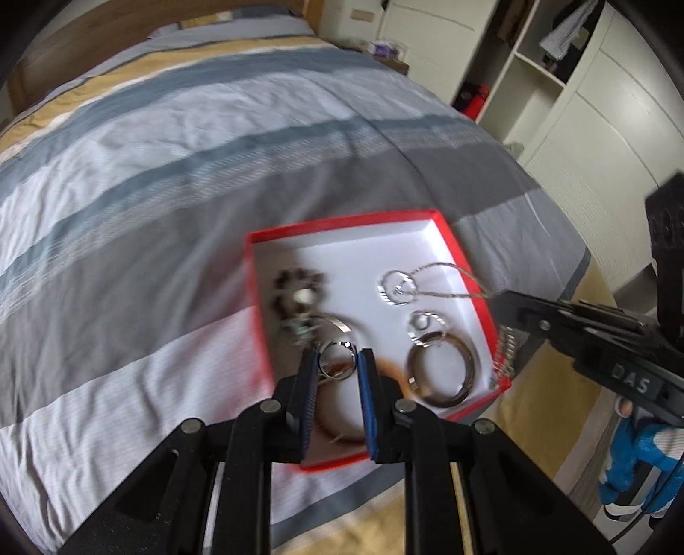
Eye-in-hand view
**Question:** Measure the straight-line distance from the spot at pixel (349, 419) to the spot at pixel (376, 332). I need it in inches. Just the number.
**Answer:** 3.3

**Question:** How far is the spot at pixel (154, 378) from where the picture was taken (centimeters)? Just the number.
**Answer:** 17.7

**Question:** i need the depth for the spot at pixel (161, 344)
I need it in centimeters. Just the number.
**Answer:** 19.2

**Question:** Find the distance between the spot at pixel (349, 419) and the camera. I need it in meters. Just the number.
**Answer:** 0.201

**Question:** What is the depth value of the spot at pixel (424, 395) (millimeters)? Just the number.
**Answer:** 216

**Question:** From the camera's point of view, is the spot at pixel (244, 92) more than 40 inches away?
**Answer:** No.

